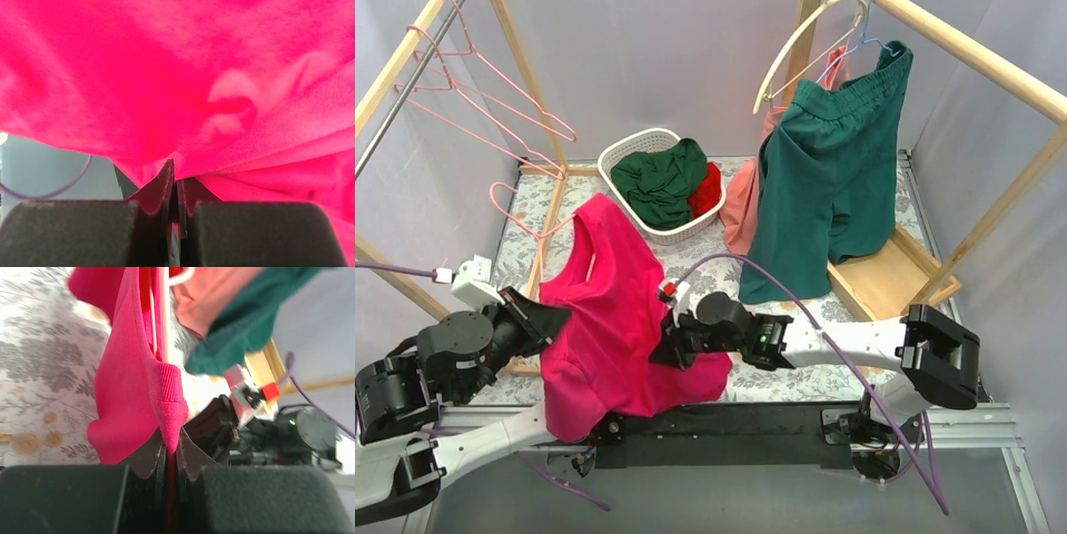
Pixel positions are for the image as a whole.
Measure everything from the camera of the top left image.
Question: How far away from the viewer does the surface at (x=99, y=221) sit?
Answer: ~3.2 centimetres

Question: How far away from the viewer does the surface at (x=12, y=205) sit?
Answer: ~50.4 centimetres

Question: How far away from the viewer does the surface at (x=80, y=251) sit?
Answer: ~2.9 centimetres

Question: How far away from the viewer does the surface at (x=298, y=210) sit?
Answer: ~3.3 centimetres

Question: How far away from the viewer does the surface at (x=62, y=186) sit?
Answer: ~42.6 centimetres

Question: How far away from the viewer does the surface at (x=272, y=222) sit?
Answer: ~3.2 centimetres

